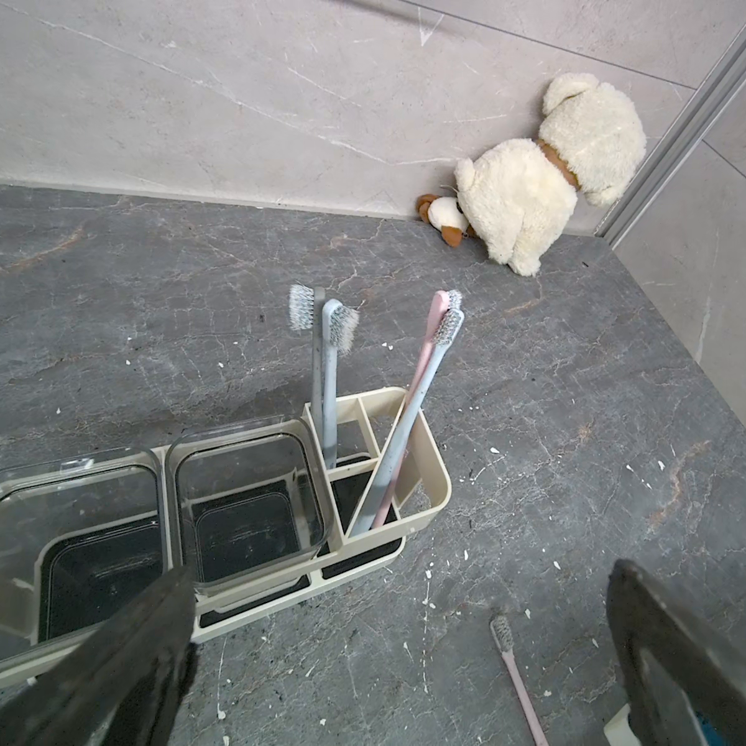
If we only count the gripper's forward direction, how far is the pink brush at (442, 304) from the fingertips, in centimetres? Around 17 cm to go.
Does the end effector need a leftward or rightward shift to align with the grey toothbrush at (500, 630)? Right, as far as I can tell.
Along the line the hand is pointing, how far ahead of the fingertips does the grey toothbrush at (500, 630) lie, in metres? Around 0.13 m forward.
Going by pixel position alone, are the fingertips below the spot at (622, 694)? No.
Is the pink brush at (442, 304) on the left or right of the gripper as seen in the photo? Right, as far as I can tell.
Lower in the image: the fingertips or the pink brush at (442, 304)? In the image, the fingertips appear lower than the pink brush at (442, 304).
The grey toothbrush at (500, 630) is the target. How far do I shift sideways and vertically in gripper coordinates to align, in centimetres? Shift 7 cm right and 23 cm down.
